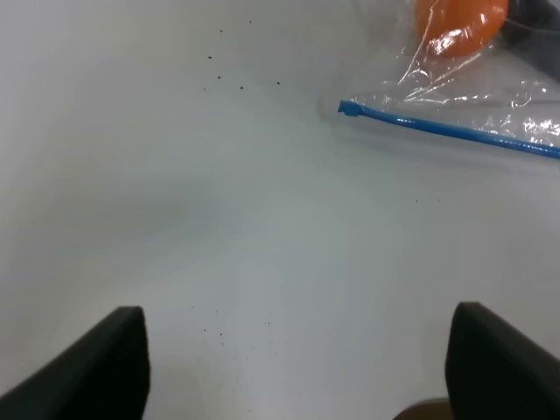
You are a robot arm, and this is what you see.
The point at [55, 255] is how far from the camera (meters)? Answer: 0.36 m
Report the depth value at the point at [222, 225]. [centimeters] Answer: 38 cm
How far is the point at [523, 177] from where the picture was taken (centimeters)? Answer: 42 cm
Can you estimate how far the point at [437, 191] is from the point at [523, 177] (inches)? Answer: 3 in
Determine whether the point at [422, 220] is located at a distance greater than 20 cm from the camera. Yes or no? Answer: Yes
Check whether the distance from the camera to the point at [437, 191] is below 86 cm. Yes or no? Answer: Yes
